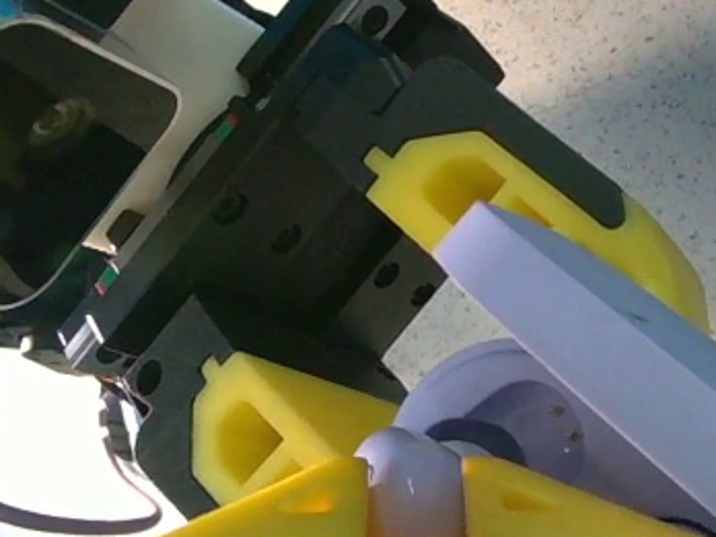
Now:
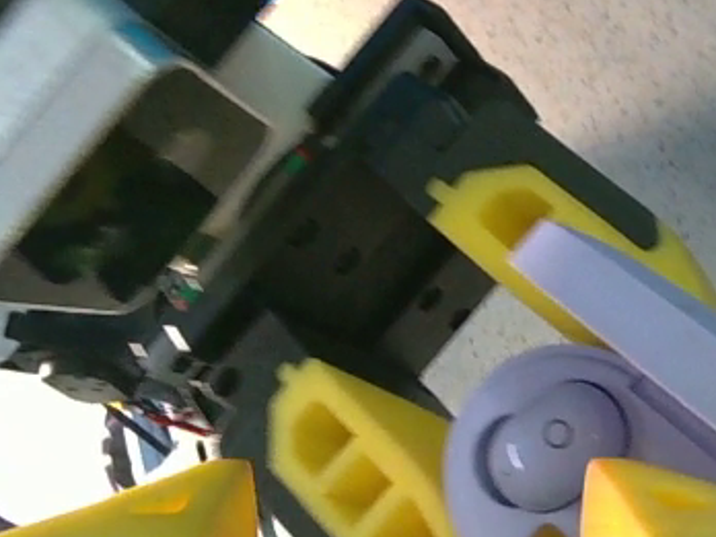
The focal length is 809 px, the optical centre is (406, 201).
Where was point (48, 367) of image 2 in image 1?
[28, 341]
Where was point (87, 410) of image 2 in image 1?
[79, 383]
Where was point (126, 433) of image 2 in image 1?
[123, 405]
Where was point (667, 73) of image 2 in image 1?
[657, 6]
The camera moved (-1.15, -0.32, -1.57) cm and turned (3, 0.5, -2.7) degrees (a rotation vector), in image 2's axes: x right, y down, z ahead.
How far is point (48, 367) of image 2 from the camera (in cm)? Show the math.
Same point in image 1: (28, 341)
Lens distortion: small
Without the rotation = (28, 341) rotated by (-3, -0.5, 2.7) degrees = (8, 367)
Parallax in x = 8 - 48 = -40 px
Pixels from centre = 8 - 406 = -398 px
Depth = (focal length * move right - pixels from centre * move ahead) / parallax = (809 * (-1.15) - (-398) * (-1.57)) / (-40) = (-930.35 - 624.86) / (-40) = -1555.21 / (-40) = 38.9 cm
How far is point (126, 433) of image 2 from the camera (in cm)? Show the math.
Same point in image 1: (123, 405)
Lens distortion: small
Without the rotation = (123, 405) rotated by (-3, -0.5, 2.7) degrees = (100, 437)
Parallax in x = 100 - 126 = -26 px
Pixels from centre = 100 - 406 = -306 px
Depth = (focal length * move right - pixels from centre * move ahead) / parallax = (809 * (-1.15) - (-306) * (-1.57)) / (-26) = (-930.35 - 480.42) / (-26) = -1410.77 / (-26) = 54.3 cm
